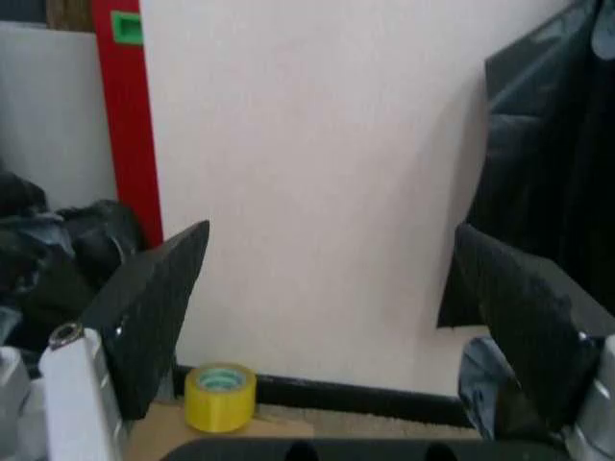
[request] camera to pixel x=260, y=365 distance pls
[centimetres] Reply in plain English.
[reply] The distance between the lens and pixel x=260, y=365 is 60.5 centimetres.
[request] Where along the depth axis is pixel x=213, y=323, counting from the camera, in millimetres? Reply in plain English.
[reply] Measured from the camera, pixel x=213, y=323 is 582 millimetres away.
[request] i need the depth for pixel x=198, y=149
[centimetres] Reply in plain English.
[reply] Seen from the camera, pixel x=198, y=149 lies at a depth of 48.5 centimetres.
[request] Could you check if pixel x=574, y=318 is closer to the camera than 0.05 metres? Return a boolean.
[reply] False
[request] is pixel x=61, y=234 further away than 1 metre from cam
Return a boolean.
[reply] False
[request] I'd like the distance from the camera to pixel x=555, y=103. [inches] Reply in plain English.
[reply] Pixel x=555, y=103 has a depth from the camera of 14.8 inches.
